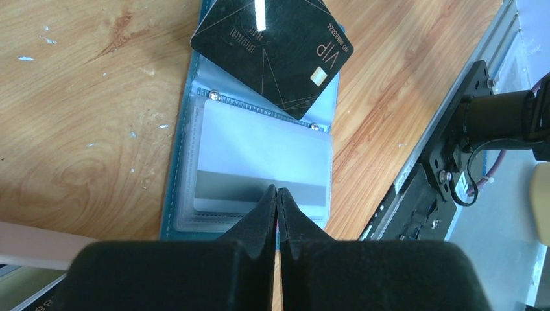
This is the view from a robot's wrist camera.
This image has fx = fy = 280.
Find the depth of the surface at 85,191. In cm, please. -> 11.7 centimeters
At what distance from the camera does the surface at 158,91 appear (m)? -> 0.133 meters
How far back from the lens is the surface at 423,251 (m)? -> 0.034 meters
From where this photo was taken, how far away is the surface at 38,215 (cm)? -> 10.8 centimeters
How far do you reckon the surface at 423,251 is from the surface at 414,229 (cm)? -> 27.6 centimeters
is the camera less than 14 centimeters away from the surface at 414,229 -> no
